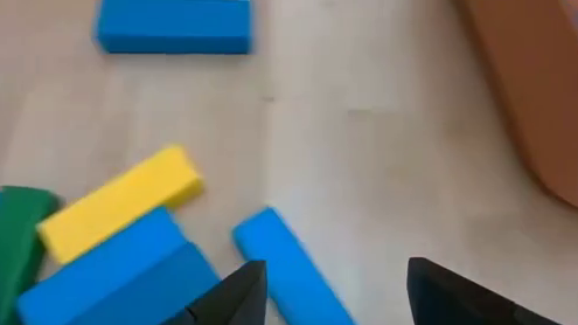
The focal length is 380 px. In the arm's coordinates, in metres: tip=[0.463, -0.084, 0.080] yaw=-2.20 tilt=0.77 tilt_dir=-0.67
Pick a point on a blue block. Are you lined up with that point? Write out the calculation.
Blue block: at (297, 287)
Where the gripper would land if lowered straight down: (317, 311)
Gap right in the picture ≈ -0.010 m
Gap up in the picture ≈ 0.010 m
Picture right, in the arm's axes = (cos(yaw), sin(yaw)) = (cos(-2.20), sin(-2.20)) = (-0.589, -0.808)
Picture up, in the arm's axes = (-sin(yaw), cos(yaw)) = (0.808, -0.589)
Move = gap right · picture right + gap up · picture up = -0.010 · (-0.589, -0.808) + 0.010 · (0.808, -0.589) = (0.014, 0.002) m
New position = tip + move = (0.463, -0.084) + (0.014, 0.002) = (0.477, -0.082) m
Length of the move = √(0.014² + 0.002²) = 0.014 m
Lined up (within 0.02 m)? 0.014 < 0.02, so yes
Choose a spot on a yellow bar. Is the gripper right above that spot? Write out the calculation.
Yellow bar: at (120, 200)
Where the gripper would land if lowered straight down: (317, 311)
Gap right in the picture ≈ -0.094 m
Gap up in the picture ≈ 0.050 m
Picture right, in the arm's axes = (cos(yaw), sin(yaw)) = (cos(-2.20), sin(-2.20)) = (-0.589, -0.808)
Picture up, in the arm's axes = (-sin(yaw), cos(yaw)) = (0.808, -0.589)
Move = gap right · picture right + gap up · picture up = -0.094 · (-0.589, -0.808) + 0.050 · (0.808, -0.589) = (0.096, 0.047) m
New position = tip + move = (0.463, -0.084) + (0.096, 0.047) = (0.559, -0.037) m
Length of the move = √(0.096² + 0.047²) = 0.107 m
Lined up (within 0.02 m)? 0.107 ≥ 0.02, so no
